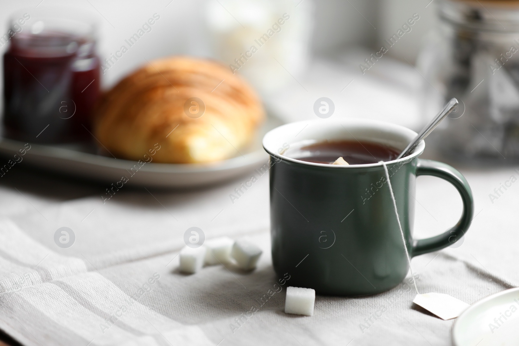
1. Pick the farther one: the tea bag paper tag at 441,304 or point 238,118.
point 238,118
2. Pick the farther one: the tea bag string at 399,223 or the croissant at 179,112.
croissant
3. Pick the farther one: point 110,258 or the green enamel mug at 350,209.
point 110,258
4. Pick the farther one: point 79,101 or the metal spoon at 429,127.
point 79,101
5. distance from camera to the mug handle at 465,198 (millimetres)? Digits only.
482
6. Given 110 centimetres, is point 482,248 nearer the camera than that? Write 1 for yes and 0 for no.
1
